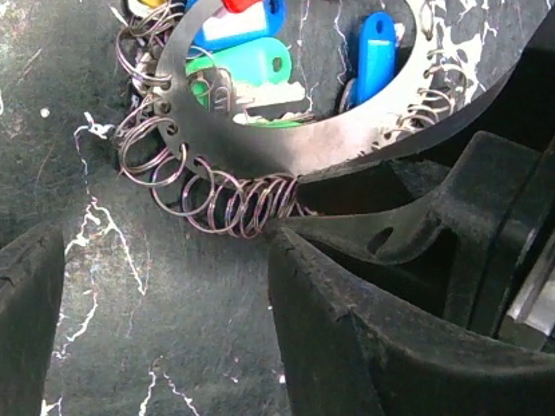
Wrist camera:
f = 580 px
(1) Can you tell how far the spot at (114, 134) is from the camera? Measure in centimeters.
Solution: 19.1 cm
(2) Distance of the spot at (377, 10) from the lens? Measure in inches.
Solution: 9.9 in
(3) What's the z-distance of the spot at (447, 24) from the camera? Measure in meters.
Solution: 0.279 m
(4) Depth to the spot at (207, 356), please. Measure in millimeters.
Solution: 230 mm
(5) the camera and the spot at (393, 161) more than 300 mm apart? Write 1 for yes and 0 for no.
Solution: 0
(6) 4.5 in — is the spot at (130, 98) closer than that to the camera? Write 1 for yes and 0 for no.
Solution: 0
